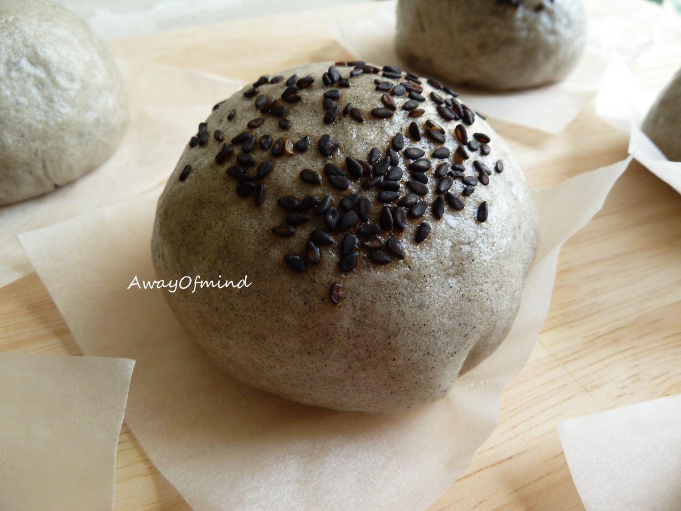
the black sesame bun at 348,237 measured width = 2.5 inches
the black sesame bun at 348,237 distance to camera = 5.8 inches
